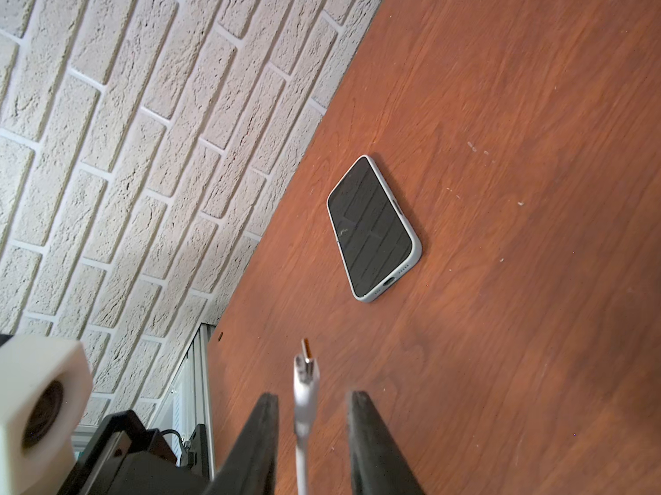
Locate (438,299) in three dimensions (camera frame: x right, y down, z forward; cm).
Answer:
(7.6, 3.4, 21.3)

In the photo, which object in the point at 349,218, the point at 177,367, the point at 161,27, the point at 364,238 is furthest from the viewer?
the point at 177,367

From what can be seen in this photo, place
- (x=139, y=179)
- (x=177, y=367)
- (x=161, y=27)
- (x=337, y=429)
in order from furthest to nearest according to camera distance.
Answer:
(x=177, y=367), (x=139, y=179), (x=161, y=27), (x=337, y=429)

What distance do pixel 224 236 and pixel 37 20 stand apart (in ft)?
1.202

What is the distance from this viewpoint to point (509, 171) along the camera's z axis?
0.674ft

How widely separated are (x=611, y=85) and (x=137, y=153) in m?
0.542

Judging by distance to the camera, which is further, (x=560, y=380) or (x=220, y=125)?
(x=220, y=125)

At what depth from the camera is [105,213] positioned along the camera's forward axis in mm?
461

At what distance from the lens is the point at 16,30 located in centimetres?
34.8

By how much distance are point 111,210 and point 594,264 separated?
0.582 m

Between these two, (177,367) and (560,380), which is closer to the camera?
(560,380)

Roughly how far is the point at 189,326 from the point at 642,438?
2.076ft

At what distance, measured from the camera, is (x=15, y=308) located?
0.457 meters

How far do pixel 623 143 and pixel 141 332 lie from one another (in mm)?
689

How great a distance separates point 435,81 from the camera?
0.298 m

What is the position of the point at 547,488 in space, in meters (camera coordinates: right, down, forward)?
(0.097, 0.101, 0.140)

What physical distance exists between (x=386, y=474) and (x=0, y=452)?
9.4cm

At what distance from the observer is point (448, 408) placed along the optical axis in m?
0.183

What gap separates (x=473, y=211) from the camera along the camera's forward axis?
0.216 meters

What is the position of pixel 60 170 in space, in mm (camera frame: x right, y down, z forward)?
(-403, -107, 416)

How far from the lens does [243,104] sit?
485 millimetres

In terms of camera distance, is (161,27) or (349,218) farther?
(161,27)

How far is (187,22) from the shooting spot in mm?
418
